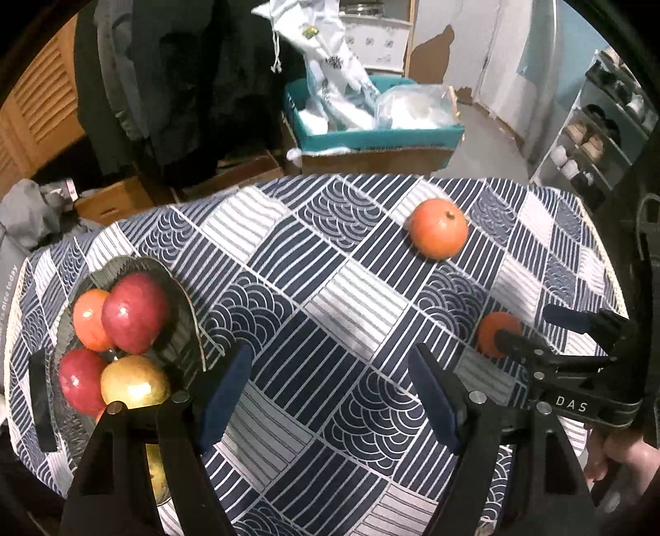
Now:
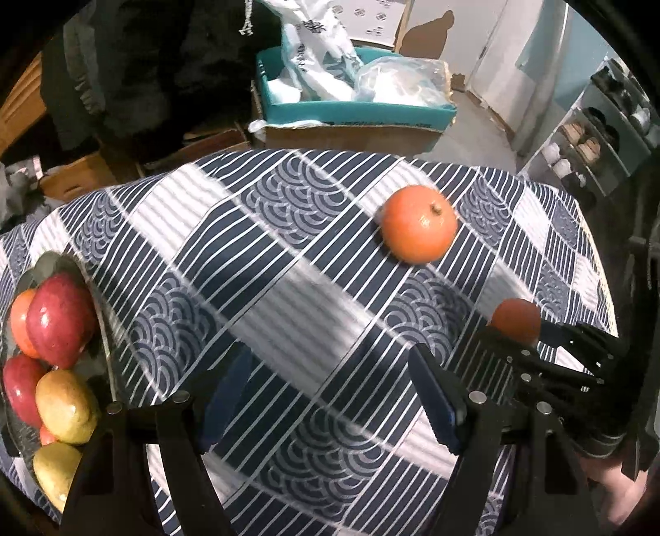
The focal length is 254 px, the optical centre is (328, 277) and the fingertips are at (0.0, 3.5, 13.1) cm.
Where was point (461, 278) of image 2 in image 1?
[477, 270]
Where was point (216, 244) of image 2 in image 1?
[284, 248]
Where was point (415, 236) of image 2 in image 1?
[436, 238]
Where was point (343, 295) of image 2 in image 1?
[384, 286]
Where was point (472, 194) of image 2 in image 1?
[481, 202]
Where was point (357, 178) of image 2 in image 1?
[388, 195]
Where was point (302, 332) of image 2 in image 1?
[356, 313]
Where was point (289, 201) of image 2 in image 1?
[337, 215]
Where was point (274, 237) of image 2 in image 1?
[329, 243]
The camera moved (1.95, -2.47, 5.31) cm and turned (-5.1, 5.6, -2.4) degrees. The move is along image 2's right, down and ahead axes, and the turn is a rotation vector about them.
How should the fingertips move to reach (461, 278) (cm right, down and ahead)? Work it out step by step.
Match in image 1: (477, 270)
Lens distortion: noticeable, but triangulation still works here
Corrected for the turn = (477, 270) rotated by (5.1, -5.6, 2.4) degrees = (447, 254)
Parallax in y = 254 − 278 = -24 px
Pixels from centre = 254 − 277 = -23 px
Depth = (focal length × move down − pixels from centre × move ahead) ÷ parallax = (254 × (-2.47) − (-23) × 5.31) ÷ (-24) = (-627.38 − (-122.13)) ÷ (-24) = -505.25 ÷ (-24) = 21.1 cm
Right of the camera ≈ 12.4 cm
Down from the camera ≈ 0.0 cm
From the fingertips = (right, down, depth) − fingertips = (12.4, 0.0, 21.1) − (0.0, 3.5, 13.1) = (12.4, -3.5, 8.0) cm
Is that point where the fingertips would close? no
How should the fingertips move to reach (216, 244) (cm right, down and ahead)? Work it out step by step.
Match in image 1: (284, 248)
Lens distortion: too large to triangulate
Depth ≈ 17.1 cm
Right of the camera ≈ -8.2 cm
Down from the camera ≈ -2.5 cm
From the fingertips = (right, down, depth) − fingertips = (-8.2, -2.5, 17.1) − (0.0, 3.5, 13.1) = (-8.2, -6.0, 4.0) cm
Is that point where the fingertips would close? no
